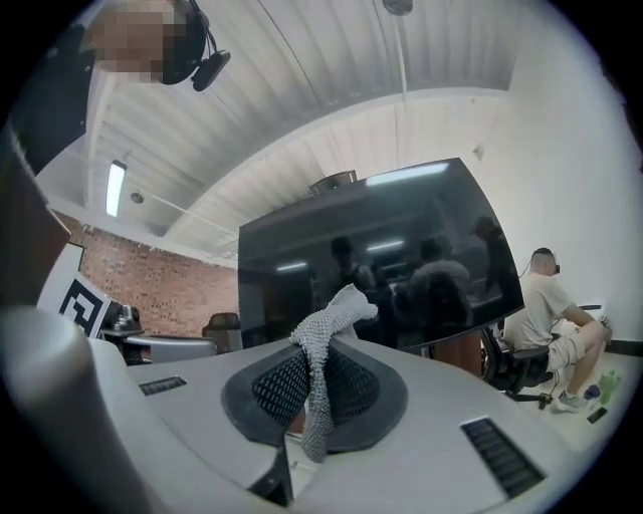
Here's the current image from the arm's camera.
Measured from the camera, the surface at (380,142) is 181.1cm away.
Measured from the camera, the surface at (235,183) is 210.8cm away.
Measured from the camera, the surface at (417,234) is 55.9cm away.
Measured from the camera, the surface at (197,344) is 14.8cm away.
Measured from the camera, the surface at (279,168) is 207.6cm away.
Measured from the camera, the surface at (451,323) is 44.0cm away.
